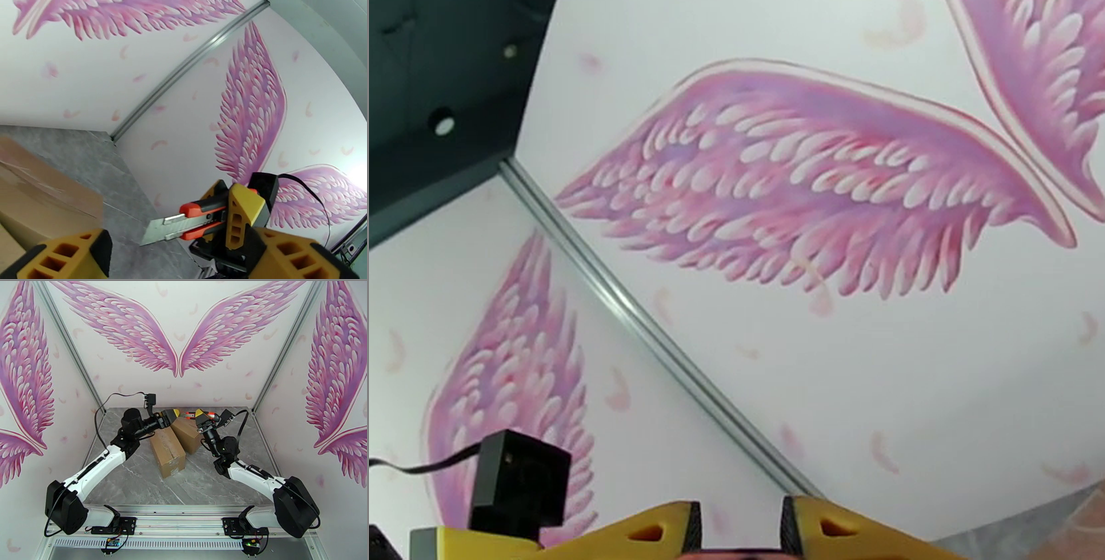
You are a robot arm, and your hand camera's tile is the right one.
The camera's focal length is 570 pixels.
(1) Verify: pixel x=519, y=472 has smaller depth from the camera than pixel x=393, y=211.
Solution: yes
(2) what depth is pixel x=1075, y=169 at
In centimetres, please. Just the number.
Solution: 40.6
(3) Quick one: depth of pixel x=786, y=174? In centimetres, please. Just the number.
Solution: 61.1
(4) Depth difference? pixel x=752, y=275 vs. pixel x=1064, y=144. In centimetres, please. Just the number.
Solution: 31.6
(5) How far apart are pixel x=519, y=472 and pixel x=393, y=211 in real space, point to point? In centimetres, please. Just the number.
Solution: 331.7
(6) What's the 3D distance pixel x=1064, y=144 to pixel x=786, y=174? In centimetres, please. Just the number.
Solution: 30.4
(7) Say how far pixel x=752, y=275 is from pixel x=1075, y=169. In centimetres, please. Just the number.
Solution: 42.1
